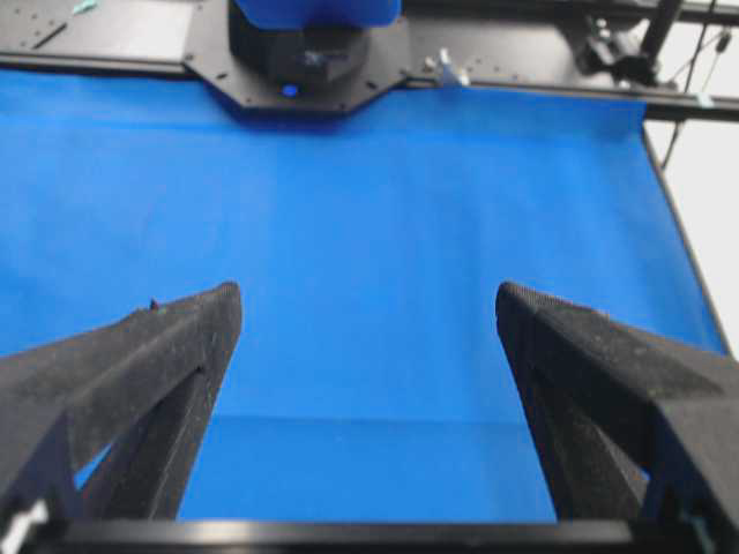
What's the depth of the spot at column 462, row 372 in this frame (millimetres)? About 486 millimetres from the camera.
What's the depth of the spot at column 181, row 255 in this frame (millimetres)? About 525 millimetres from the camera.
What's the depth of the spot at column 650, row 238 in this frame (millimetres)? About 578 millimetres from the camera.
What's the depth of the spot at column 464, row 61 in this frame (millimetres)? About 705 millimetres from the camera.
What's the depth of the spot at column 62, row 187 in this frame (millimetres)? About 555 millimetres from the camera.
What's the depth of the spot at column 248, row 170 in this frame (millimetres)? About 583 millimetres from the camera.
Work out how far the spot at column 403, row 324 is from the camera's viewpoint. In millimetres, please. 505 millimetres, roughly.
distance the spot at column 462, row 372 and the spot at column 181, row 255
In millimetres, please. It's about 213 millimetres.
